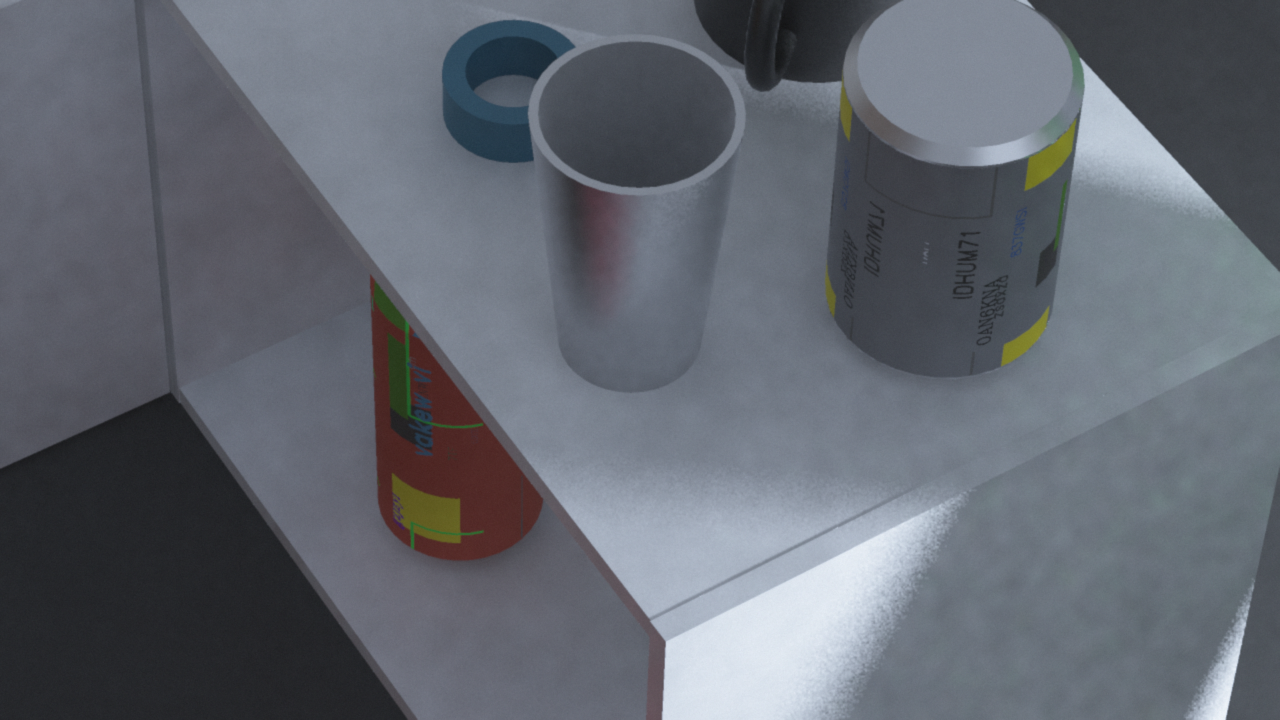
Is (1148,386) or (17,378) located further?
(17,378)

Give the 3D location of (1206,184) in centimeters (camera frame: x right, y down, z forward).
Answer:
(22.8, -7.1, 183.3)

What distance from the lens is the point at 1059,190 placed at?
55.13 inches

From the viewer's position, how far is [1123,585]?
60.12 inches

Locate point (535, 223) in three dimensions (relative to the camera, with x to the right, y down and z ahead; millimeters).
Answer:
(-34, -45, 1489)

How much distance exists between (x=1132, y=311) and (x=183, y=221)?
0.387 metres

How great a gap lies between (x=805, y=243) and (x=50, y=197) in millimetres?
302

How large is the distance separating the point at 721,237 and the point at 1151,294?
6.19 inches

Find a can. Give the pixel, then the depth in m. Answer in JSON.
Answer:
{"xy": [951, 184], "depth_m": 1.374}

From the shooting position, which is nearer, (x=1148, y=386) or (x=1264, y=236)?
(x=1148, y=386)

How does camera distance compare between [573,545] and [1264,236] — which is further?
[1264,236]

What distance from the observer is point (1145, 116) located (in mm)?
1855

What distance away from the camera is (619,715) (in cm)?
165.1

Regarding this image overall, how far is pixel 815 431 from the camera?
1.437 m

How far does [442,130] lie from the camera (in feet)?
4.967

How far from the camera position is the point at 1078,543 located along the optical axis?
148.8cm

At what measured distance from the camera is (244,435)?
1.728m
